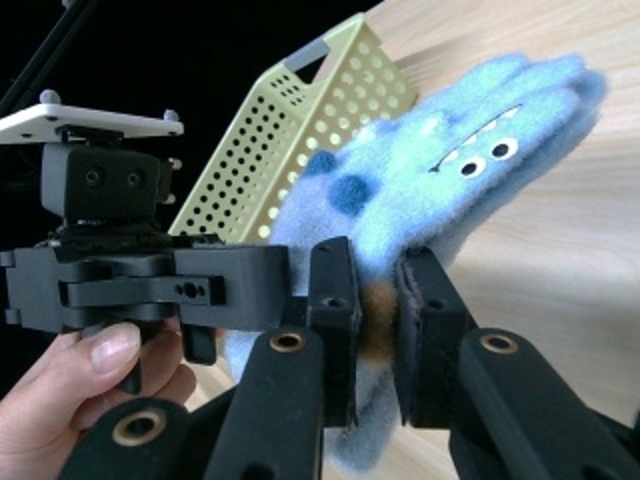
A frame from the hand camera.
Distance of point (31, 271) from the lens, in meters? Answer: 0.152 meters
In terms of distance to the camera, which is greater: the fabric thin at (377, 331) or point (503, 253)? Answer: point (503, 253)
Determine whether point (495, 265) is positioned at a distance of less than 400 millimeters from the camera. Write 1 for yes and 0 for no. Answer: 1
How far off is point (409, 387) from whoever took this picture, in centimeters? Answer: 7.6 centimeters
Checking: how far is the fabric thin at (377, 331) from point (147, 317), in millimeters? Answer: 82 millimeters
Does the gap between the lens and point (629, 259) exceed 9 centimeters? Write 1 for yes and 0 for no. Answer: 1
